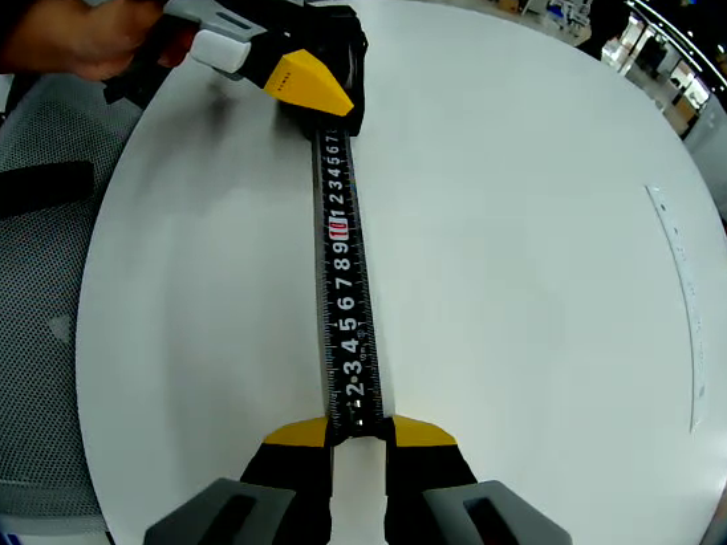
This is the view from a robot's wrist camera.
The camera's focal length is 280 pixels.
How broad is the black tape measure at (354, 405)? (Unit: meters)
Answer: about 0.022 meters
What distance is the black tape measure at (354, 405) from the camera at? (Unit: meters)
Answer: about 0.107 meters
